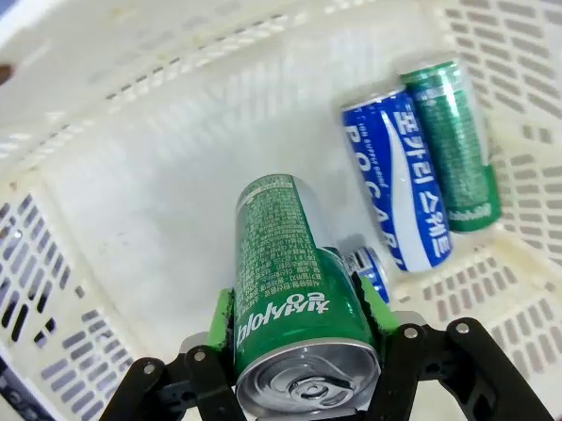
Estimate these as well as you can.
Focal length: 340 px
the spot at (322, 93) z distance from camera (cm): 24.7
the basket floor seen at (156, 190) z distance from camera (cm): 26.5
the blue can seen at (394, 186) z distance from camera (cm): 22.2
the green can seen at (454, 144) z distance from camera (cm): 21.8
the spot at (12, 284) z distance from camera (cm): 18.9
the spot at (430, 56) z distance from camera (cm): 23.8
